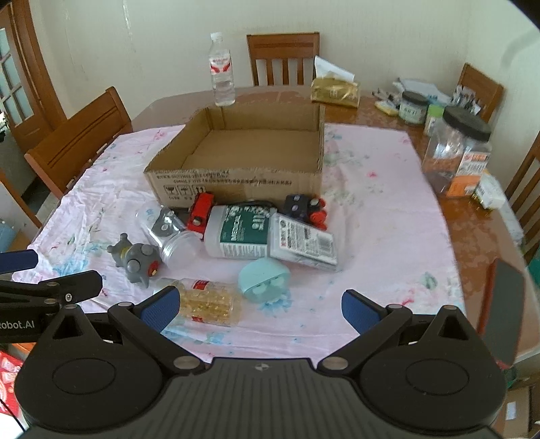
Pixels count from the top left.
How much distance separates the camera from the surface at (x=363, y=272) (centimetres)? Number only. 27
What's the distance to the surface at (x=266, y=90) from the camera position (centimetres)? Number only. 74
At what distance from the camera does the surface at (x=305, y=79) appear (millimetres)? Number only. 1169
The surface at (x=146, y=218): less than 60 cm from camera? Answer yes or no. Yes
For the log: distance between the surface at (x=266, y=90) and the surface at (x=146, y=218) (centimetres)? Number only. 62
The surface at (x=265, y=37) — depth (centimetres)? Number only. 102
